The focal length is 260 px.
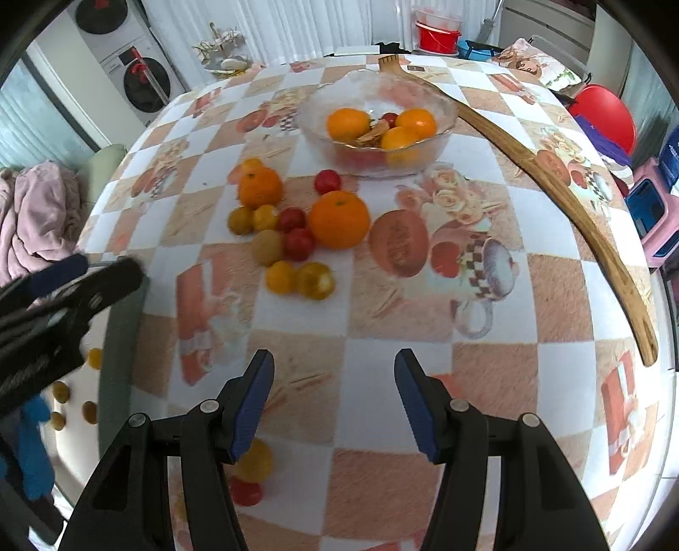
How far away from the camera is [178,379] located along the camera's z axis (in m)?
0.160

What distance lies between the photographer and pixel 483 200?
17.0 centimetres

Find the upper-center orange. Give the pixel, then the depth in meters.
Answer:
(338, 219), 0.149 meters

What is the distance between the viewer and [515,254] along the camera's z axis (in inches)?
5.93

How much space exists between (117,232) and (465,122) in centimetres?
42.7

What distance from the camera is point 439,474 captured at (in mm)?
113

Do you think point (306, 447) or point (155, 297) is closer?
point (306, 447)

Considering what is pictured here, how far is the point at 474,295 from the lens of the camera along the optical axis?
0.147m

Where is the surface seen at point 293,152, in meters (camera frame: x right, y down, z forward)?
(-0.038, -0.130, 0.222)

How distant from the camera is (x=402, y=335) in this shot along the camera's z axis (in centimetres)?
14.7

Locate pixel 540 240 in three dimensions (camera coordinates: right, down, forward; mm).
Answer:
(158, -38, 150)

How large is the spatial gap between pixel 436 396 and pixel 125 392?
23.1 centimetres

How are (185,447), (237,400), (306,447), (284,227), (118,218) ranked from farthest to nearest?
(118,218) → (284,227) → (306,447) → (237,400) → (185,447)

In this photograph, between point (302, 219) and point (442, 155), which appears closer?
point (302, 219)

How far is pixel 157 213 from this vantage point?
23.1cm

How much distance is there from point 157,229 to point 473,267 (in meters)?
0.287

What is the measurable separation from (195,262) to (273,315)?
0.089 meters

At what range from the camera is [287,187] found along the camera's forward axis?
204 millimetres
